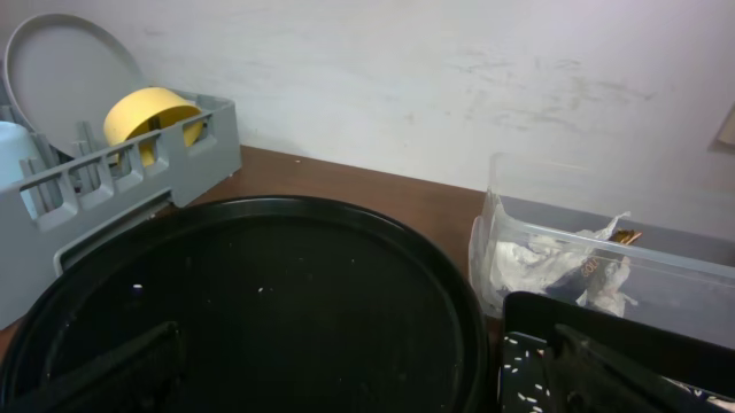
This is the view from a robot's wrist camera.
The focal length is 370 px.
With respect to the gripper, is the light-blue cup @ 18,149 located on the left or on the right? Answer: left
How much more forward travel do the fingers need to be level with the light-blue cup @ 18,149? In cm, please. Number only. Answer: 26.6
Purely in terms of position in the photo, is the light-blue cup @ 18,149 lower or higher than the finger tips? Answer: higher
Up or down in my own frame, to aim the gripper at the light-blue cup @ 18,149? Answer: down
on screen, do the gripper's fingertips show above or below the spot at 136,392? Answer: above
